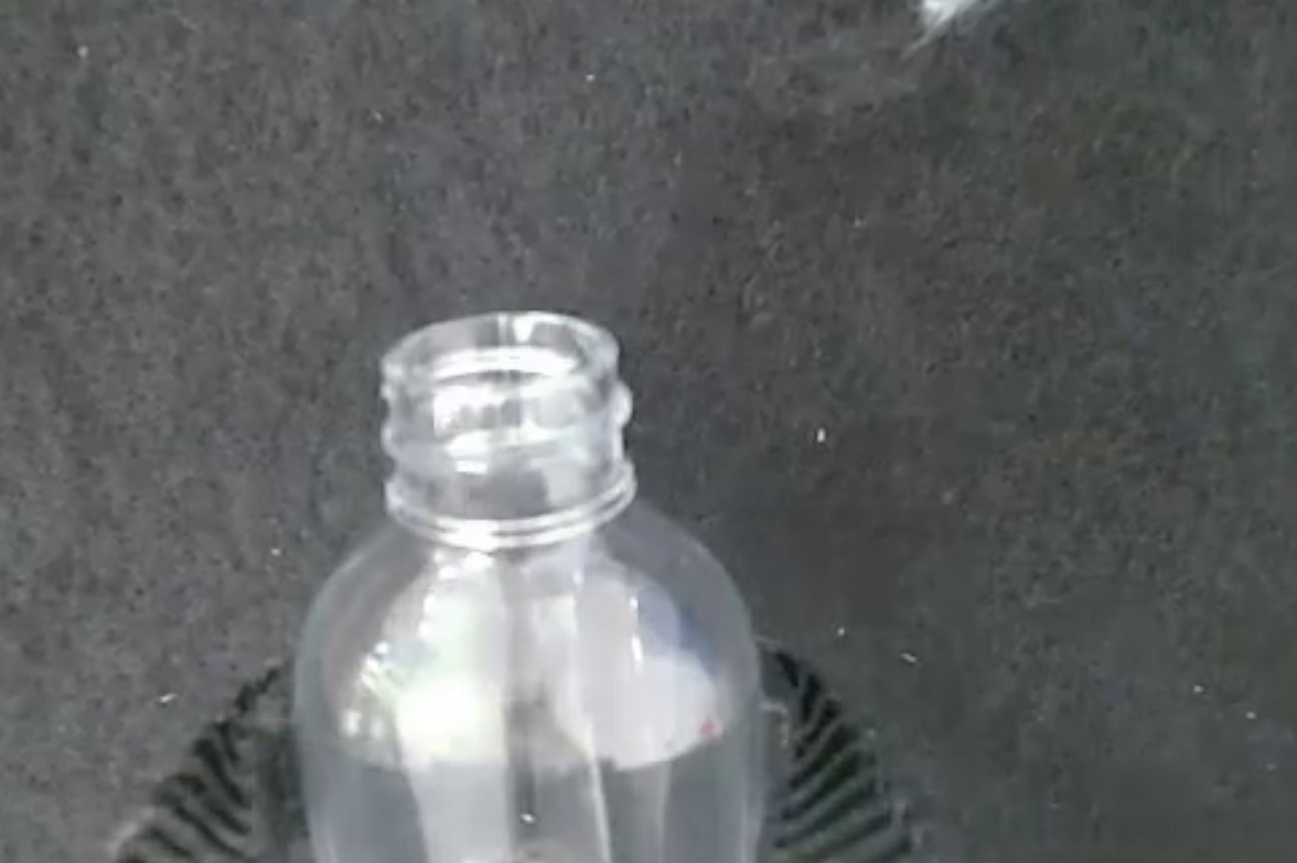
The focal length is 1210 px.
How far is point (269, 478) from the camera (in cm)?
15.0
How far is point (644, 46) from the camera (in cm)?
14.2
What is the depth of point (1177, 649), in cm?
15.2
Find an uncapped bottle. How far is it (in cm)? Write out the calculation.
Position in the image: (529, 818)
Endpoints: (298, 750), (767, 750)
Size in the image = 767 − 298 = 469 px
Physical size ≈ 4.3 cm
Distance = focal length × physical size / size in the image = 1210 × 4.3 / 469 = 11.1 cm
